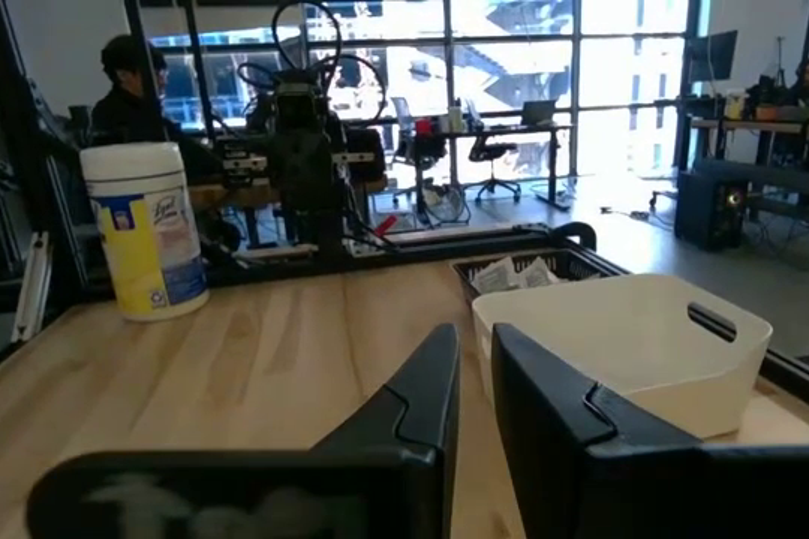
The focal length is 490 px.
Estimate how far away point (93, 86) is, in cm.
342.8
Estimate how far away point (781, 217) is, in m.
3.615
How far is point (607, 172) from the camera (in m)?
4.813
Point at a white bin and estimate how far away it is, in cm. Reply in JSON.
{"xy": [611, 322], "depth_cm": 45.7}
